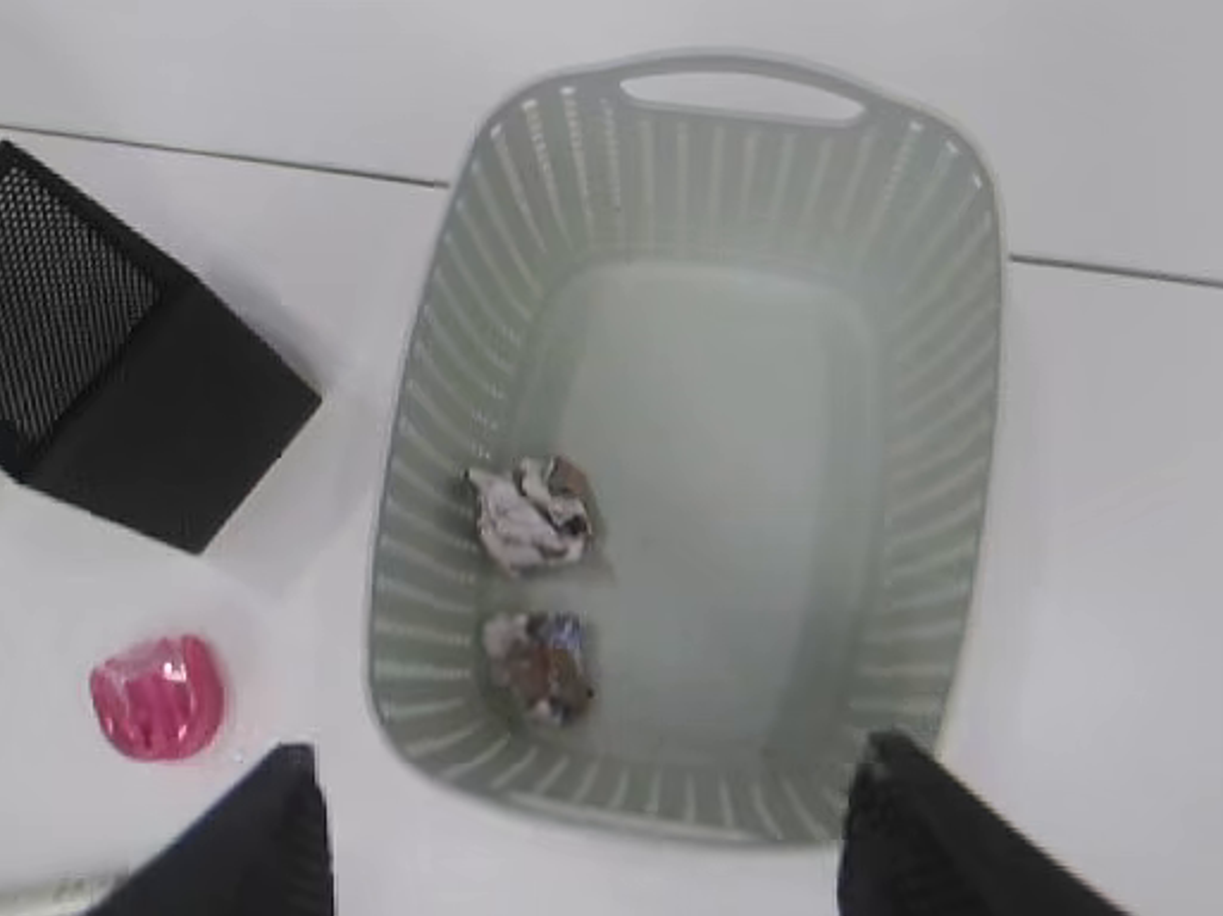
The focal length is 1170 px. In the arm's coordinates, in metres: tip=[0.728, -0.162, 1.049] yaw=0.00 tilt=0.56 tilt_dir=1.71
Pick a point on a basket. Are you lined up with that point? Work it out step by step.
Basket: pixel (721, 308)
Going straight down, the gripper lands at: (636, 709)
Error right in the picture ≈ 0.032 m
Error up in the picture ≈ 0.137 m
Picture right, in the arm's axes = (cos(yaw), sin(yaw)) = (cos(0.00), sin(0.00)) = (1.000, 0.000)
Picture up, in the arm's axes = (-sin(yaw), cos(yaw)) = (0.000, 1.000)
Move = error right × picture right + error up × picture up = 0.032 × (1.000, 0.000) + 0.137 × (0.000, 1.000) = (0.032, 0.137) m
Target = tip + move = (0.728, -0.162) + (0.032, 0.137) = (0.760, -0.025) m
Length of the move = √(0.032² + 0.137²) = 0.141 m
Lined up (within 0.02 m)? 0.141 ≥ 0.02, so no
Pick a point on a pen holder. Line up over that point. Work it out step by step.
Pen holder: pixel (32, 320)
Going straight down, the gripper lands at: (636, 709)
Error right in the picture ≈ -0.167 m
Error up in the picture ≈ 0.113 m
Picture right, in the arm's axes = (cos(yaw), sin(yaw)) = (cos(0.00), sin(0.00)) = (1.000, 0.000)
Picture up, in the arm's axes = (-sin(yaw), cos(yaw)) = (0.000, 1.000)
Move = error right × picture right + error up × picture up = -0.167 × (1.000, 0.000) + 0.113 × (0.000, 1.000) = (-0.167, 0.113) m
Target = tip + move = (0.728, -0.162) + (-0.167, 0.113) = (0.561, -0.049) m
Length of the move = √((-0.167)² + 0.113²) = 0.202 m
Lined up to begin with (within 0.02 m)? 0.202 ≥ 0.02, so no
